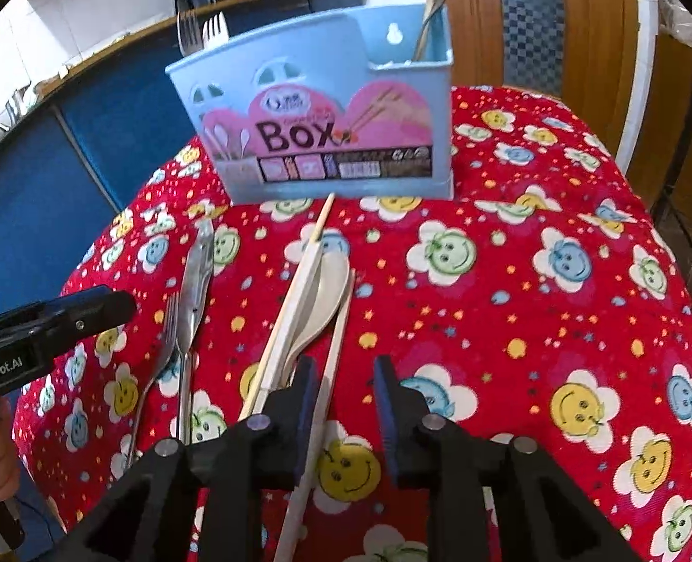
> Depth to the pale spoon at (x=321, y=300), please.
15.9 centimetres
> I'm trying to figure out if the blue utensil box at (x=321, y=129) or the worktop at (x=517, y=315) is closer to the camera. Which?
the worktop
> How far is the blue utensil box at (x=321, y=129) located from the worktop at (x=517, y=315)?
15.4 centimetres
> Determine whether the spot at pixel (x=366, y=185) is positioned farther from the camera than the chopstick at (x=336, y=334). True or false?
true
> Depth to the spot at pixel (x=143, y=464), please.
5.5 centimetres
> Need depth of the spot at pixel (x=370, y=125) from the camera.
16.7 centimetres
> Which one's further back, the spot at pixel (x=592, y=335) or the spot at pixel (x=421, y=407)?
the spot at pixel (x=592, y=335)
